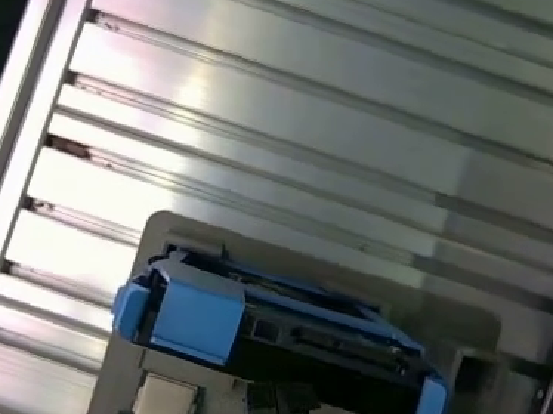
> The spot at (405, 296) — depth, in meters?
0.355
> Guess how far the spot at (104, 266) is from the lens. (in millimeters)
348
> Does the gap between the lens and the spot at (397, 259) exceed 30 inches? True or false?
false
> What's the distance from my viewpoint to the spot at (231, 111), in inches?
13.9
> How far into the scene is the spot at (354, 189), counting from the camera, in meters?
0.359
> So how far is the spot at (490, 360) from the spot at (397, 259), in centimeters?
7.6
